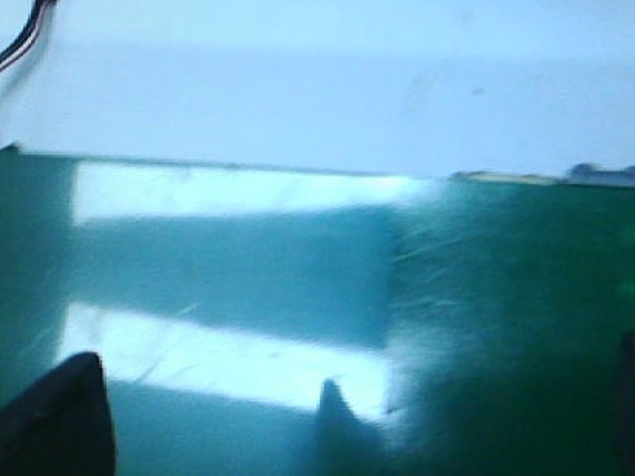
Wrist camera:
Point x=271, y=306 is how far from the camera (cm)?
22.4
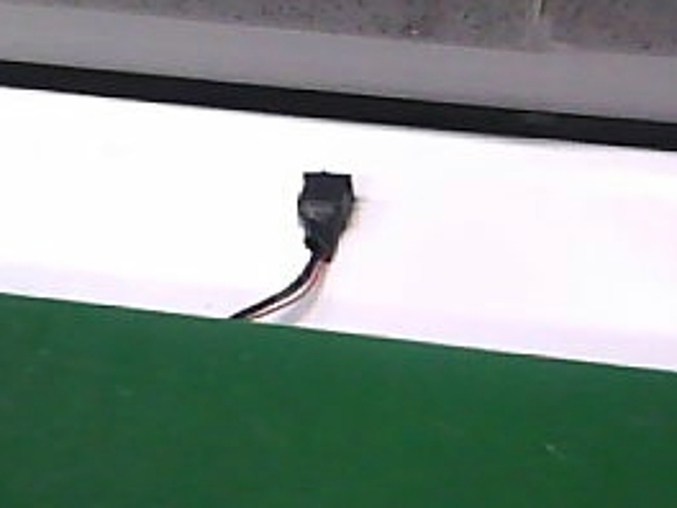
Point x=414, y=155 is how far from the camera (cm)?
54.9
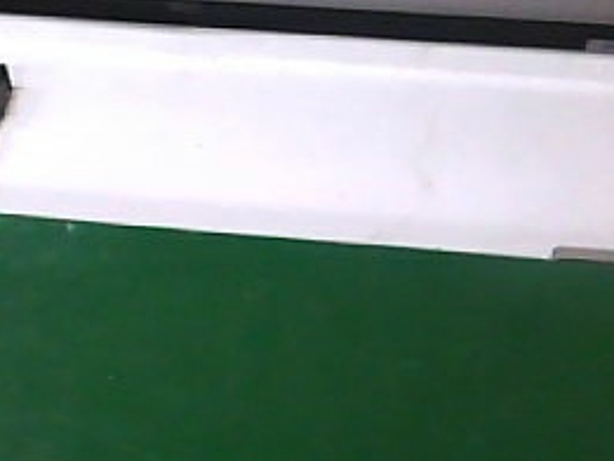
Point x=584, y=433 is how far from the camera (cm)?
32.7
